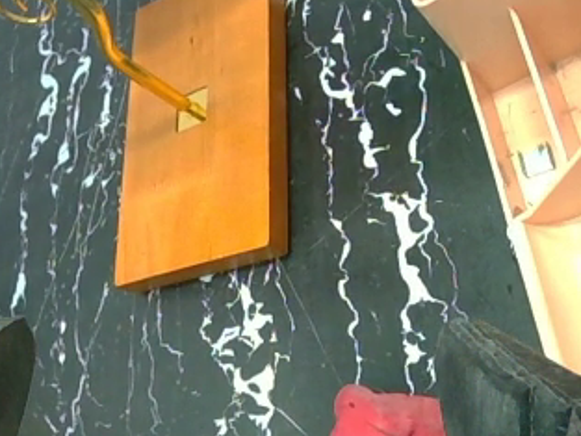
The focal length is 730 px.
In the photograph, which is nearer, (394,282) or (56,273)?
(394,282)

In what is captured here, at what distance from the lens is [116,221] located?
501 mm

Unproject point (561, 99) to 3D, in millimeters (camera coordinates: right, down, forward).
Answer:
(117, -51, 320)

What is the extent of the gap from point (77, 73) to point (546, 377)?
0.547 m

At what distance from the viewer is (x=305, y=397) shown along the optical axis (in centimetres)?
36.7

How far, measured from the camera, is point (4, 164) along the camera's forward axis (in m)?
0.613

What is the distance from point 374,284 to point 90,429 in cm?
21.2

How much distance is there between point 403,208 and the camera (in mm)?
370

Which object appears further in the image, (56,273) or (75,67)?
(75,67)

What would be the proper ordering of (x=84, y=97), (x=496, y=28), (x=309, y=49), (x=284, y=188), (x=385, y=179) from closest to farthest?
(x=496, y=28) → (x=385, y=179) → (x=284, y=188) → (x=309, y=49) → (x=84, y=97)

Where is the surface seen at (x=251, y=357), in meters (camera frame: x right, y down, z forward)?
(-0.021, 0.076, 0.395)

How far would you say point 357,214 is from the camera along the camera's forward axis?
38.6 centimetres

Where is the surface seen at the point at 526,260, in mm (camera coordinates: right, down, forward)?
(90, 17, 282)

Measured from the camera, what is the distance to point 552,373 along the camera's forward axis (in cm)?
10.9

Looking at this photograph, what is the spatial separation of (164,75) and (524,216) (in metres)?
0.281

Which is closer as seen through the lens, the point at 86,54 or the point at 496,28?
the point at 496,28

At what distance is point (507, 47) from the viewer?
319mm

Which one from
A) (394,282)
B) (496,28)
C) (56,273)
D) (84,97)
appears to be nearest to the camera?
(496,28)

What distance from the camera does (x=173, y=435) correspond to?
1.340ft

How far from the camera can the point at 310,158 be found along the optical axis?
0.416m

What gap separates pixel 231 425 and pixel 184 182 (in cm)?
14.7

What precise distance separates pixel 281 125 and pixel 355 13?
7.9 cm

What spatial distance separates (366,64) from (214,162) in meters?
0.104
